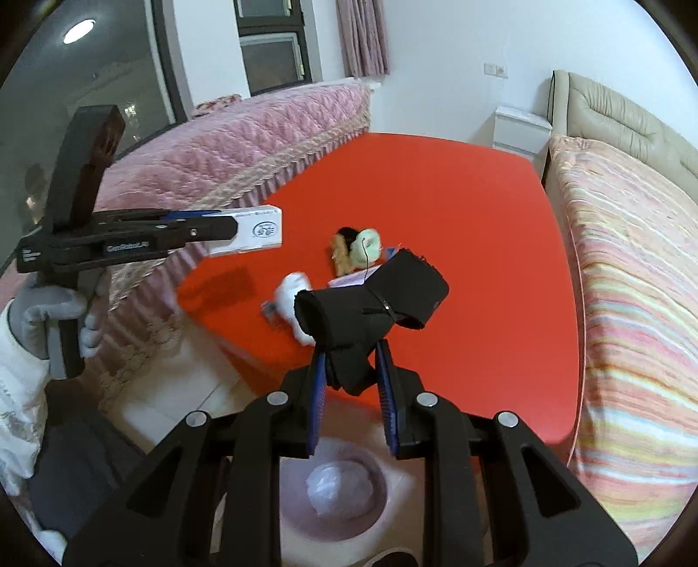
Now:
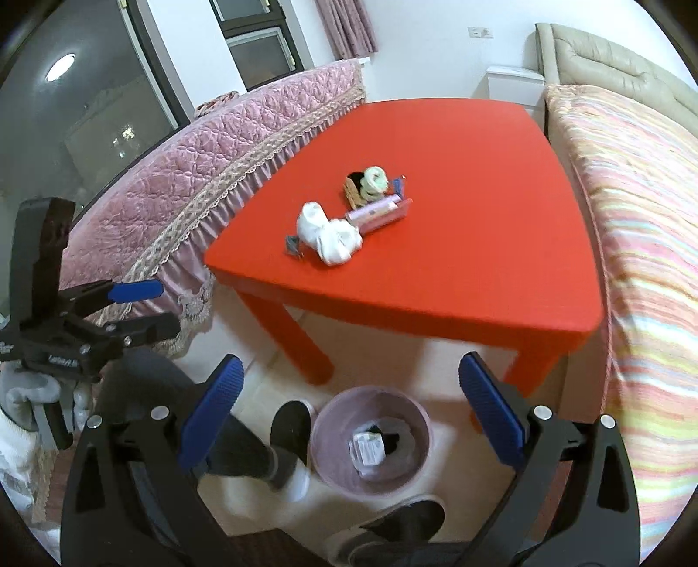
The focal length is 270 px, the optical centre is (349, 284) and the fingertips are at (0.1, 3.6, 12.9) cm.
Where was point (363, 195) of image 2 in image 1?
[352, 260]
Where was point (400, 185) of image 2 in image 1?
[394, 254]
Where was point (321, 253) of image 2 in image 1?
[298, 332]
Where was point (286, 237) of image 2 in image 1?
[263, 301]
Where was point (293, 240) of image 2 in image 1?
[270, 308]
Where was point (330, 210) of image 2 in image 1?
[313, 273]
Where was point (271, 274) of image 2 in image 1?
[242, 337]
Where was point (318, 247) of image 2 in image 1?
[295, 325]
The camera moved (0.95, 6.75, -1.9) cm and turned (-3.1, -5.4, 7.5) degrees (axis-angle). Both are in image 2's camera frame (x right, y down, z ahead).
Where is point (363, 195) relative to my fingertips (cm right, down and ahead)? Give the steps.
Match in image 1: (352, 260)
Lens distortion: too large to triangulate
Estimated depth ≈ 33.9 cm
Right of the camera ≈ 1.9 cm
Down from the camera ≈ -11.6 cm
From the fingertips = (right, down, depth) - fingertips = (1.9, -11.6, 33.9) - (0.1, 3.6, 12.9) = (1.8, -15.2, 21.0) cm
Between the fingers? no
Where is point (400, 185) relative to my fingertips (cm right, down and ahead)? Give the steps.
Match in image 1: (394, 254)
Lens distortion: too large to triangulate
Estimated depth ≈ 32.2 cm
Right of the camera ≈ 6.6 cm
Down from the camera ≈ -12.5 cm
From the fingertips = (right, down, depth) - fingertips = (6.6, -12.5, 32.2) - (0.1, 3.6, 12.9) = (6.5, -16.1, 19.3) cm
Between the fingers? no
